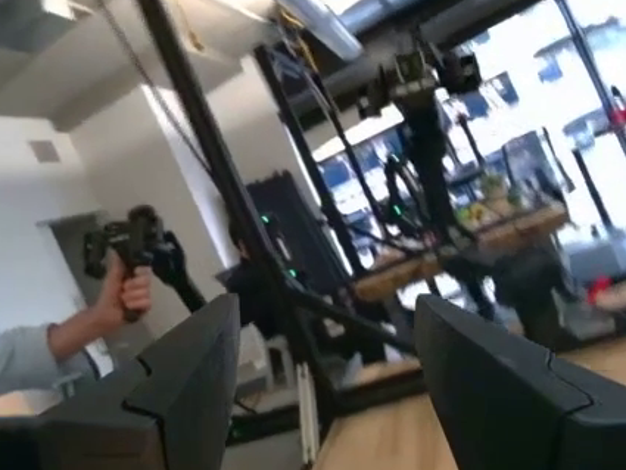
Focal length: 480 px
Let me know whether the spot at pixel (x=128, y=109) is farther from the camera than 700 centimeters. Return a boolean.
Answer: false
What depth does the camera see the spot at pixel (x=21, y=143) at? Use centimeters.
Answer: 409.7 centimeters, roughly.
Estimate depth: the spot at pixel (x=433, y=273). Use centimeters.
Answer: Somewhere near 186.2 centimeters.
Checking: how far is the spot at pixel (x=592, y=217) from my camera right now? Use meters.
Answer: The spot at pixel (x=592, y=217) sits about 4.251 meters away.
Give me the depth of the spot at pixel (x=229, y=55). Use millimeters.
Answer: It's roughly 4185 millimeters from the lens.
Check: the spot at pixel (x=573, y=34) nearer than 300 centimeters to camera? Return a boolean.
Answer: false
